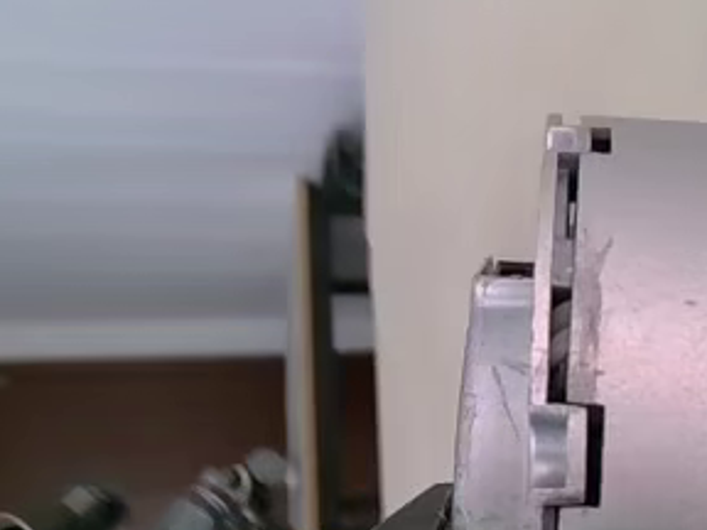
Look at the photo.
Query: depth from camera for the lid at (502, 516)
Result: about 8.1 cm
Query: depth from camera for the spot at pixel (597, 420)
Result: about 7.0 cm
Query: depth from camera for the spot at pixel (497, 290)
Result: about 9.1 cm
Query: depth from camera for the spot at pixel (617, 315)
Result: about 7.3 cm
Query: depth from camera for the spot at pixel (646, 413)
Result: about 7.0 cm
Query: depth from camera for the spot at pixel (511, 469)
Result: about 8.2 cm
